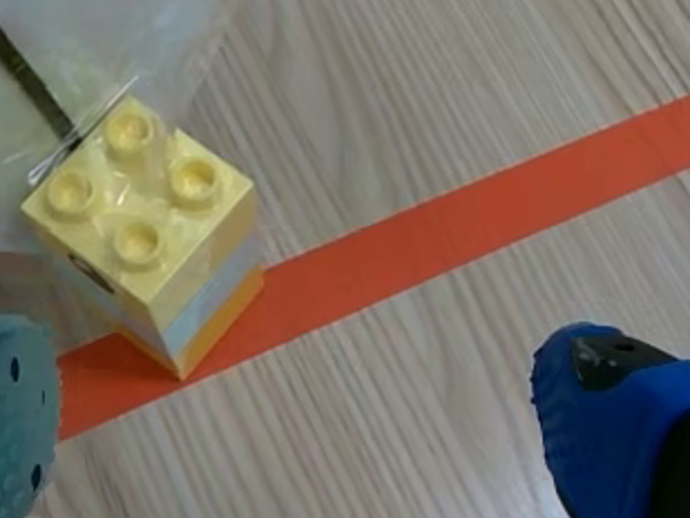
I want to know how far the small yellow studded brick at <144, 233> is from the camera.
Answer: 16.8 cm
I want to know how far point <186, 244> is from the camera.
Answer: 16.9 cm
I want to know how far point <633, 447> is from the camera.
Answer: 10.2 cm
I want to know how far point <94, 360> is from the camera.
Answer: 21.9 cm
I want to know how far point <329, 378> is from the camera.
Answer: 21.9 cm
